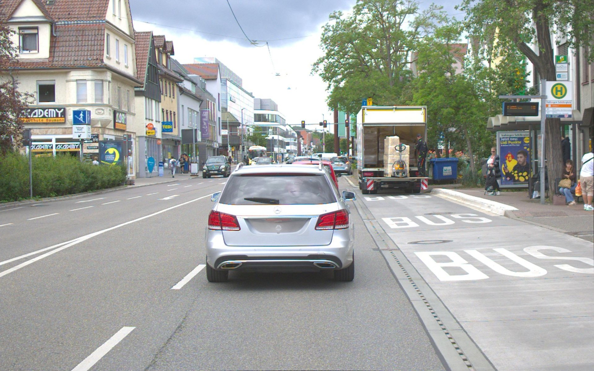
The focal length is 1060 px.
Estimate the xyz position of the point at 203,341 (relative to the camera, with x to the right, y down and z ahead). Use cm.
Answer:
(-78, 135, 903)

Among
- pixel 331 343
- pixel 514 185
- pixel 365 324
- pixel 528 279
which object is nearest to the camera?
pixel 331 343

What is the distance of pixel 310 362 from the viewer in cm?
806

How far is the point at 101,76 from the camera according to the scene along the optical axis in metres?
65.1

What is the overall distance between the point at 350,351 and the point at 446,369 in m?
1.01

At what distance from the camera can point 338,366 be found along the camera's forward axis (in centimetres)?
797

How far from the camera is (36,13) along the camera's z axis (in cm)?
6567

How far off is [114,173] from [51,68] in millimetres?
15932

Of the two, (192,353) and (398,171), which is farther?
(398,171)

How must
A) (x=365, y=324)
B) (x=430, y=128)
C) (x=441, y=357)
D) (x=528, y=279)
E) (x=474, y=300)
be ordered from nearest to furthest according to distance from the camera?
(x=441, y=357) → (x=365, y=324) → (x=474, y=300) → (x=528, y=279) → (x=430, y=128)

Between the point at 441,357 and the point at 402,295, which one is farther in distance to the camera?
the point at 402,295

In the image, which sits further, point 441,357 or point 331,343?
point 331,343

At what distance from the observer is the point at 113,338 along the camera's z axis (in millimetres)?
9151

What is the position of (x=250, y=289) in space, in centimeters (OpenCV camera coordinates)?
(-52, 125, 1233)

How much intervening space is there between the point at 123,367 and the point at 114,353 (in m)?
0.59

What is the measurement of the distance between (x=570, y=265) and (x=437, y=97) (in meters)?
33.5

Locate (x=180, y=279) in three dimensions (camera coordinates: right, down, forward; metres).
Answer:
(-1.47, 1.24, 13.60)

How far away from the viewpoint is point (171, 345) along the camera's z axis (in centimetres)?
876

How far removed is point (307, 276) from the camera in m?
12.1

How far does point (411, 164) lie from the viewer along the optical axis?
3994 cm

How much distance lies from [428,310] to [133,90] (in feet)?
211

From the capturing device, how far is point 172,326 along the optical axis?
9836 millimetres

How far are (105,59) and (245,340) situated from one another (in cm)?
5813
